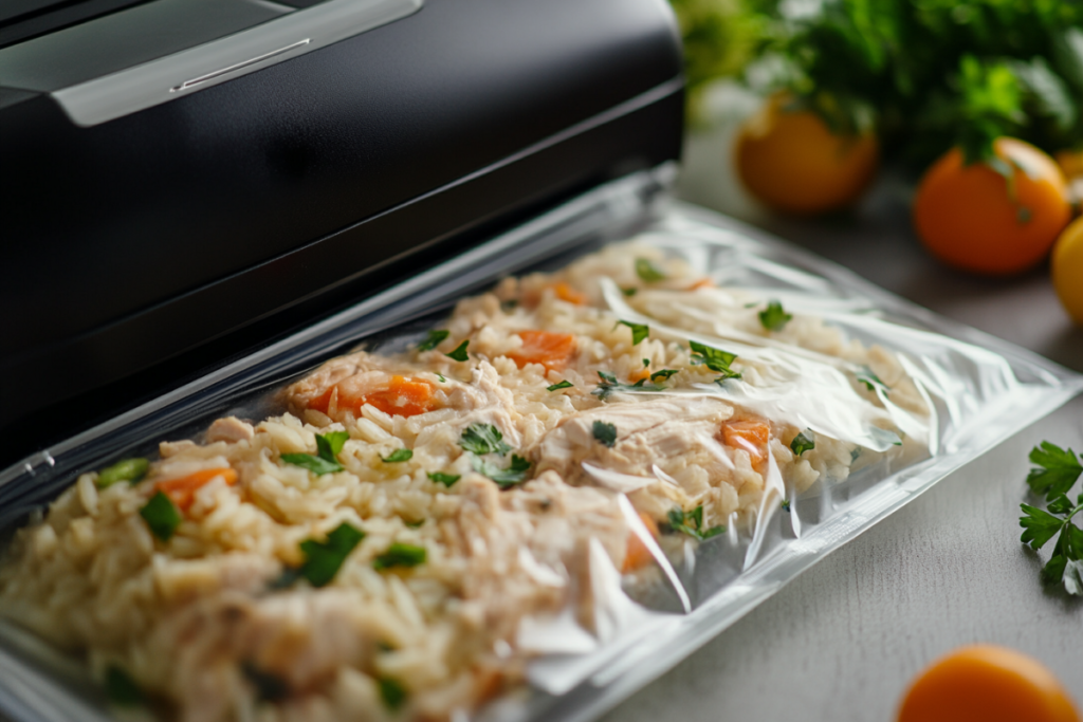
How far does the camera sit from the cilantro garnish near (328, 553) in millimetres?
approximately 350mm
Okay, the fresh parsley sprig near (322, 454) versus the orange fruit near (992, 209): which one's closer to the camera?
the fresh parsley sprig
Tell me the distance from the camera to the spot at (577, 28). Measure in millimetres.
approximately 464mm
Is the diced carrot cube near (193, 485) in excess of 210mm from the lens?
yes
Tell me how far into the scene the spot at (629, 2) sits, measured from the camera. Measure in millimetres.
approximately 486mm
